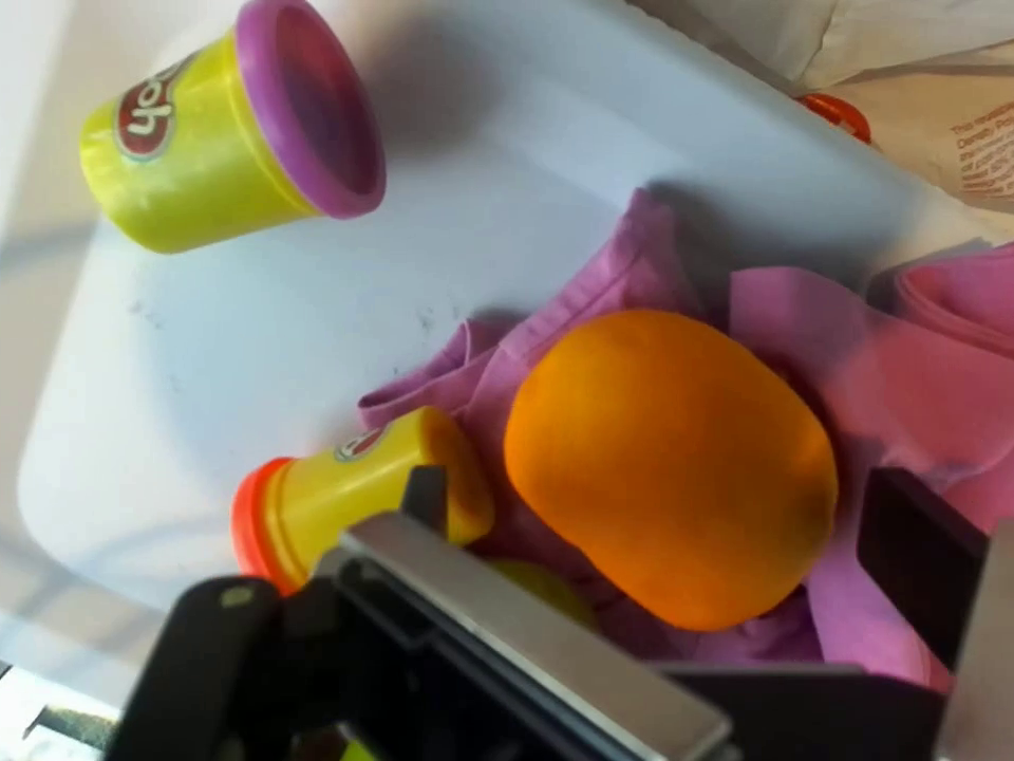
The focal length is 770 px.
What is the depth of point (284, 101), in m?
0.16
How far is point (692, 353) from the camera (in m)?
0.15
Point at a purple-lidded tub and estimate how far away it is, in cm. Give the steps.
Location: (202, 138)
Opposite edges: (79, 154), (366, 96)
Apparent span = √((366 − 79)² + (154 − 96)²) = 293 px
Actual span ≈ 6.6 cm
Depth = focal length × actual span / apparent span = 770 × 6.6 / 293 = 17.3 cm
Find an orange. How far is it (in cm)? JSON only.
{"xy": [672, 470], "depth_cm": 14.7}
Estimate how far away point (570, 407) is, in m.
0.15
